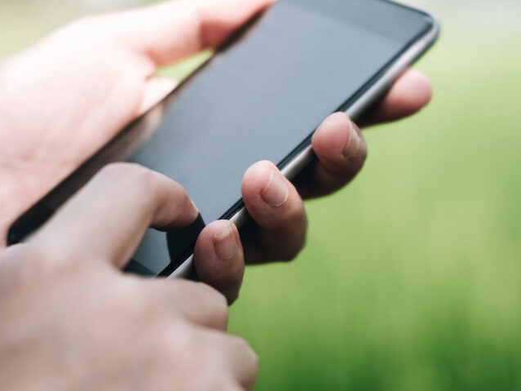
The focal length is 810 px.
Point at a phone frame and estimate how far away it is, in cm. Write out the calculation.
Location: (164, 106)
Endpoints: (6, 236), (437, 35)
Span in pixels = √((437 − 6)² + (236 − 35)²) = 476 px
Real span ≈ 14.6 cm
Depth = focal length × real span ÷ span in pixels = 810 × 14.6 ÷ 476 = 24.8 cm
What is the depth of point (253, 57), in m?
0.271
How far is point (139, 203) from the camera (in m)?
0.169
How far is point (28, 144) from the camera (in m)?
0.272
